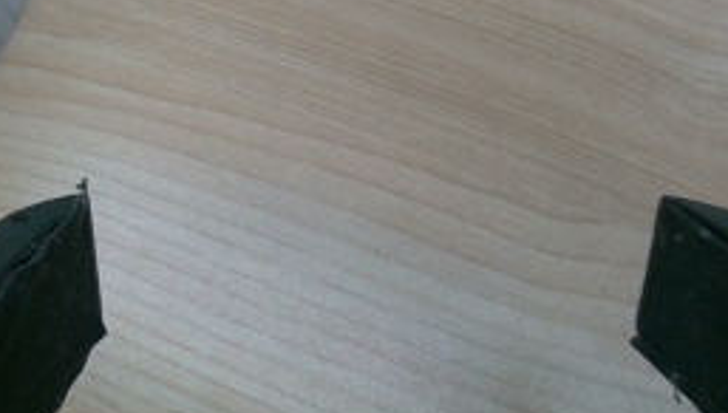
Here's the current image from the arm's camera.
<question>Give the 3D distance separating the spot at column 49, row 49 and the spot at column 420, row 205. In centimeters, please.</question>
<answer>12.3 centimeters</answer>
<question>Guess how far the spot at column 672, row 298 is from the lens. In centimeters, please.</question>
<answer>9.1 centimeters</answer>
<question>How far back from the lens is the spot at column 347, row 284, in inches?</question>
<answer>5.9 inches</answer>
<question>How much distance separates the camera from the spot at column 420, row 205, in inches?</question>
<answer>6.3 inches</answer>
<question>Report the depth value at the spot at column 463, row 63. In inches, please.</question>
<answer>7.0 inches</answer>
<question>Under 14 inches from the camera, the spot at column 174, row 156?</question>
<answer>yes</answer>
